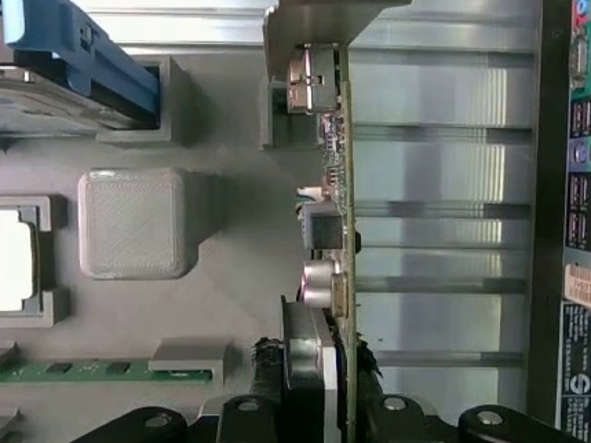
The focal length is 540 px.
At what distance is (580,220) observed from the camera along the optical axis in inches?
10.10

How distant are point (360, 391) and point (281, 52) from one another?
8.3 centimetres

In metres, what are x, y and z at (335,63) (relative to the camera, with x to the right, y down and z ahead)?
(0.009, -0.037, 0.127)

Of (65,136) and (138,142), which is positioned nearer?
(138,142)

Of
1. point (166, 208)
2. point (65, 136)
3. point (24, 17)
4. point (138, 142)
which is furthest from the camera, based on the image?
point (65, 136)

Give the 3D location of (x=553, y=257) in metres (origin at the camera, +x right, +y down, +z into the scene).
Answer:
(0.128, 0.018, 0.272)

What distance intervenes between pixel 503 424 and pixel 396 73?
0.696 feet

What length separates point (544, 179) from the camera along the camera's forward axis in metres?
0.268

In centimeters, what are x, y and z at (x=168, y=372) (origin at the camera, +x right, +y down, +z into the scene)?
(-6.0, 7.2, 26.0)

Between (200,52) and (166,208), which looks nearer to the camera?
(166,208)

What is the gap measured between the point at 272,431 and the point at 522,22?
0.260 metres

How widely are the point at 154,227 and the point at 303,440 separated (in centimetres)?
6.2

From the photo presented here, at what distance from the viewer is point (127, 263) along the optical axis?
138 millimetres

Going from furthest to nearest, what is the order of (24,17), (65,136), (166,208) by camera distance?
1. (65,136)
2. (166,208)
3. (24,17)

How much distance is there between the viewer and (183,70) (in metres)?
0.272

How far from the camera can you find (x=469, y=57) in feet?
0.917

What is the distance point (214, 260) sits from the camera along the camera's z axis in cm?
27.9

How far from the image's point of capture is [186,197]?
0.141 m

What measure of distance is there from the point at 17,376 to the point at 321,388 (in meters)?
0.197

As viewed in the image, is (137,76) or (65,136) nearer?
(137,76)

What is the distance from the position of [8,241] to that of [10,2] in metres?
0.176

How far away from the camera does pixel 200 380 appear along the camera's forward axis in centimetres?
25.6

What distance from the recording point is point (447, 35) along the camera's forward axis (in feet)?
0.913
